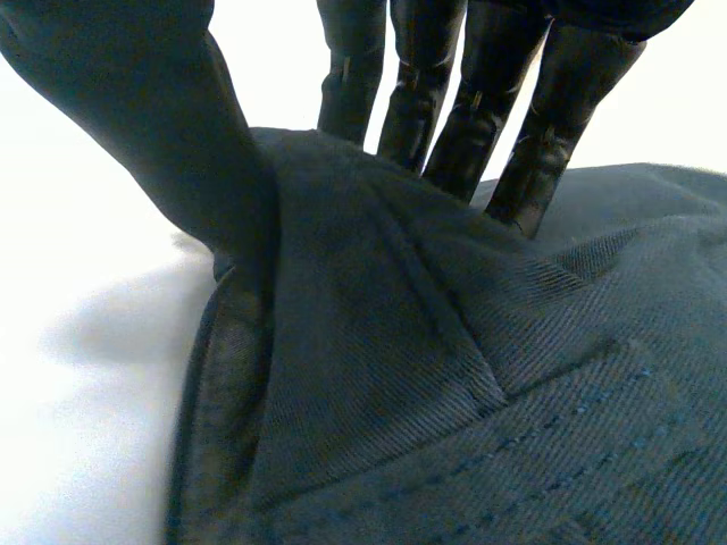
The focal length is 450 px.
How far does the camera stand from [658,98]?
64.8cm

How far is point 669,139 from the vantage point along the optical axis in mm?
634

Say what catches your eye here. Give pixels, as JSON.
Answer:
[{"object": "shorts", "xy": [454, 375]}]
